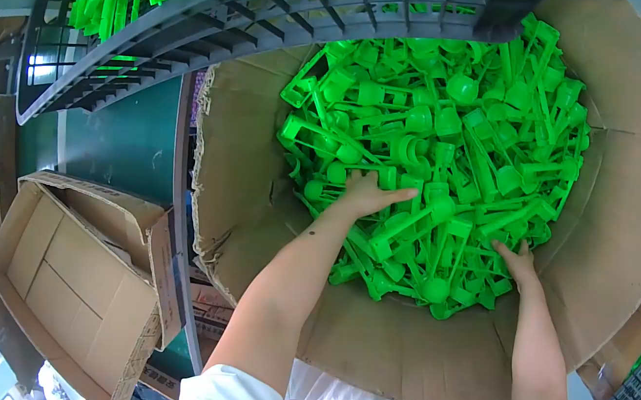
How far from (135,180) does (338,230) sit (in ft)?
1.040

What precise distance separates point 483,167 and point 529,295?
238mm

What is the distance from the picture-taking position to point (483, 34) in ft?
0.671

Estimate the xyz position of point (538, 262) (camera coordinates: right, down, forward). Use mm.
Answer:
(472, 121, 521)

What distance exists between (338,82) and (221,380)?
0.474 metres

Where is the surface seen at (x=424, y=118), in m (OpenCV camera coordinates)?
(0.182, -0.152, 0.511)

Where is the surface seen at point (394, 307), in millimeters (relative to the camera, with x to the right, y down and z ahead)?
(145, 210, 555)

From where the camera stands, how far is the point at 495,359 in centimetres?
42.0

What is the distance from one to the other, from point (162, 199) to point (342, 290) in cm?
35.6

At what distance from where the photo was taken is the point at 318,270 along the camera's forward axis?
0.362 meters

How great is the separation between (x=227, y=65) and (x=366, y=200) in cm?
27.1

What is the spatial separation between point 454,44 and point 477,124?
0.563 feet

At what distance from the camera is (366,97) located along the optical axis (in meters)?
0.527

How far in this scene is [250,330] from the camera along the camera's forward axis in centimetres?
25.6

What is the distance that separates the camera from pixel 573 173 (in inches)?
18.62

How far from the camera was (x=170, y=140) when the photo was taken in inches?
14.33

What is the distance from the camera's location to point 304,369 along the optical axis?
1.636ft

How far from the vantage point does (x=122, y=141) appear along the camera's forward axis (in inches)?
15.32
